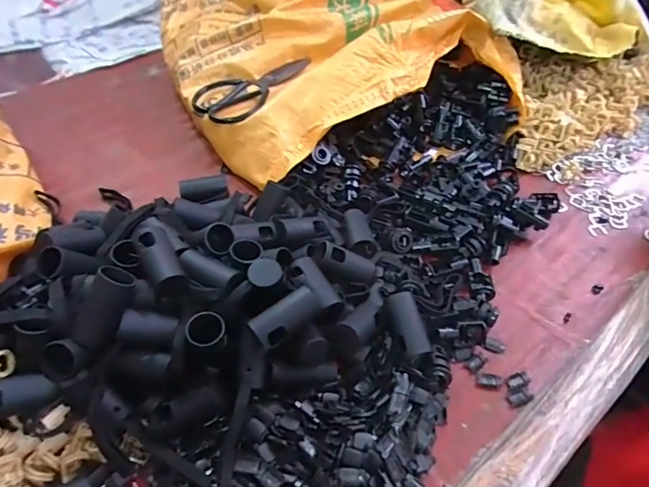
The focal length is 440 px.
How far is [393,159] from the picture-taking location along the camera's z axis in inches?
24.54

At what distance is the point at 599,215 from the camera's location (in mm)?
586

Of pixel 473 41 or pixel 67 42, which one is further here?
pixel 67 42

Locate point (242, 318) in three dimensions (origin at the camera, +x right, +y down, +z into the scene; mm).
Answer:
(-73, 67, 390)

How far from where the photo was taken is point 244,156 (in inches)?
23.80

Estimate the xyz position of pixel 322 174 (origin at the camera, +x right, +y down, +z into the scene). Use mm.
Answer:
(-3, -93, 595)

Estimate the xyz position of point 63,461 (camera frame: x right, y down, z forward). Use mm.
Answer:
(-211, 176, 355)

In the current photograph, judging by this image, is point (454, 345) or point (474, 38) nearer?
point (454, 345)

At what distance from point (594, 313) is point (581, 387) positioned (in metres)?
0.106

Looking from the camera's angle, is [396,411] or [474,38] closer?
[396,411]

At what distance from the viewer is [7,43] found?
2.761ft

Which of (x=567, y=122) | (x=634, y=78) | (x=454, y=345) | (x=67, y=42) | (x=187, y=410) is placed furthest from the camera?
(x=67, y=42)

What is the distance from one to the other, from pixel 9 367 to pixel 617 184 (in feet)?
2.477

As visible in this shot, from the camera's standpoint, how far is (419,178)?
2.003 feet

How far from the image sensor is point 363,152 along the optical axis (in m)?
0.652

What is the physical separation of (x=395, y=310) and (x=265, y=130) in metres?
0.316

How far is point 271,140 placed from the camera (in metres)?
0.578

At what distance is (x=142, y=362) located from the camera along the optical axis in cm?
37.5

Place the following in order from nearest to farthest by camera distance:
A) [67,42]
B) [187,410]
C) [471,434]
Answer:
1. [187,410]
2. [471,434]
3. [67,42]

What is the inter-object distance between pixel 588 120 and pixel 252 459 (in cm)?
66.2

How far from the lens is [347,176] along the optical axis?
574mm

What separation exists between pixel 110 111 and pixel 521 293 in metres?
0.677

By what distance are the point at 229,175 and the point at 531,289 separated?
41.9 cm
